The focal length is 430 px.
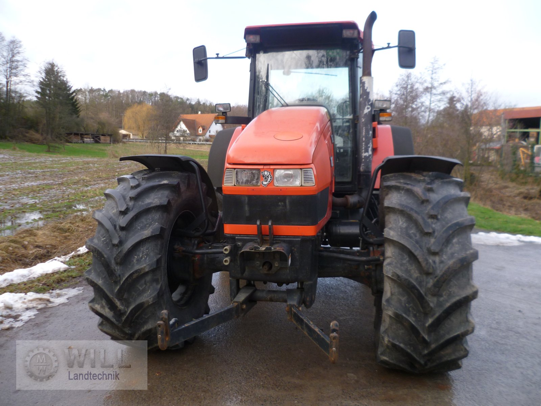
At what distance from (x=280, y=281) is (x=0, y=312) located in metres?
2.83

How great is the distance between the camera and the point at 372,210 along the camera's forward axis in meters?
4.00

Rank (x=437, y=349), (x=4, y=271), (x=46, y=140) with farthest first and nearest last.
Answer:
(x=46, y=140) → (x=4, y=271) → (x=437, y=349)

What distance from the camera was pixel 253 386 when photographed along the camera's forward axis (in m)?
2.90

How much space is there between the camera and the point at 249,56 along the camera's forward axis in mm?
4355

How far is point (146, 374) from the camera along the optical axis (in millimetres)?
3049

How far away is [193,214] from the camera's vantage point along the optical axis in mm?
3654

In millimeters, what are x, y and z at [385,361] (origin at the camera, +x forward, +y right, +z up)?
(2826, 754, -1034)

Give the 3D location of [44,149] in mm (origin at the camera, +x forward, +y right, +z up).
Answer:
(37625, -19680, 4630)

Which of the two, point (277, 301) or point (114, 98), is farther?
point (114, 98)

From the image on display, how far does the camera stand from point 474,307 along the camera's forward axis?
175 inches

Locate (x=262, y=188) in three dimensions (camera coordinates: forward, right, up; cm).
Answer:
(282, -5, 9)

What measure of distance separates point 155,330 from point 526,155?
57.8 ft

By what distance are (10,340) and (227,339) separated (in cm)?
177

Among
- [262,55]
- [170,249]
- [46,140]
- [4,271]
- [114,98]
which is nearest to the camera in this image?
[170,249]

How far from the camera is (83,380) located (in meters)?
3.01

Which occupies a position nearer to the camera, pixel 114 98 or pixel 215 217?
pixel 215 217

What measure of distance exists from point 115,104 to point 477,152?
223 feet

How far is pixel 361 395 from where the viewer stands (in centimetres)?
278

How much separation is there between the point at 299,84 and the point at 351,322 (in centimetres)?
230

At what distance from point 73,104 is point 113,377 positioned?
54.2 m

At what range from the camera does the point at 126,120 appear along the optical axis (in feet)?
191

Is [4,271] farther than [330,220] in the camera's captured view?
Yes
